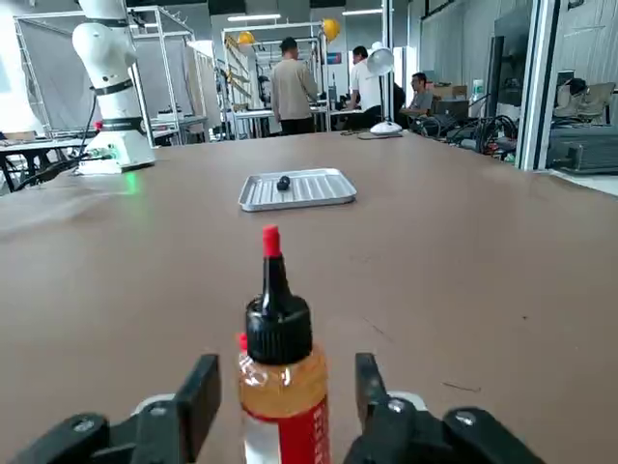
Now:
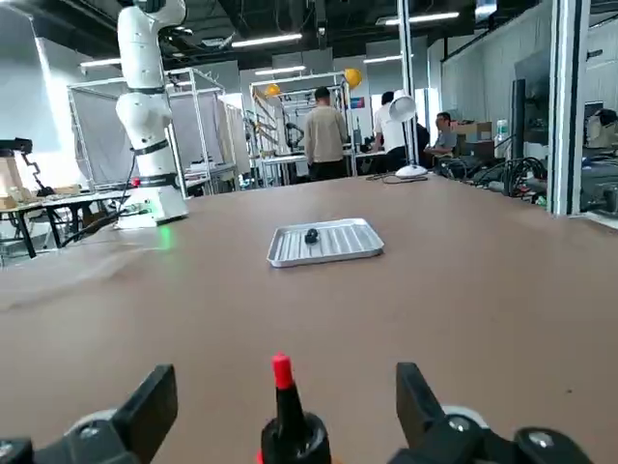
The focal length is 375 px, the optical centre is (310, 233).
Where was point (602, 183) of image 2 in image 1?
[568, 141]
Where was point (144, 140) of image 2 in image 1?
[105, 78]
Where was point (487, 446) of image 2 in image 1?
on the gripper
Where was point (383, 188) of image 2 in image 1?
[358, 143]
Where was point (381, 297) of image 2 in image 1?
[352, 239]
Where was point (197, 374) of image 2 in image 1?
[165, 306]
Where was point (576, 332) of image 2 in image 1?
[535, 269]
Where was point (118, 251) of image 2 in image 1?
[79, 196]
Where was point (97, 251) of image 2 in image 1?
[55, 195]
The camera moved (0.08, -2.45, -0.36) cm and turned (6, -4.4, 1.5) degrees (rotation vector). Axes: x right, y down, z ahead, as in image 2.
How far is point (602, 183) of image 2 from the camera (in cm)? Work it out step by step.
In image 1: (568, 141)
Lens distortion: small
With the camera's turn undone = (568, 141) rotated by (-6, 4.4, -1.5) degrees = (604, 170)
Disparity in y = 170 − 183 = -13 px
Pixels from centre = 170 − 233 = -63 px
Depth = (focal length × move down − pixels from centre × move ahead) ÷ disparity = (375 × (-2.45) − (-63) × (-0.36)) ÷ (-13) = (-918.75 − 22.68) ÷ (-13) = -941.43 ÷ (-13) = 72.4 cm
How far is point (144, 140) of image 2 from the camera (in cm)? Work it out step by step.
In image 1: (105, 78)
Lens distortion: small
With the camera's turn undone = (105, 78) rotated by (-6, 4.4, -1.5) degrees = (144, 132)
Disparity in y = 132 − 140 = -8 px, too small to triangulate
Depth ≈ 113.1 cm
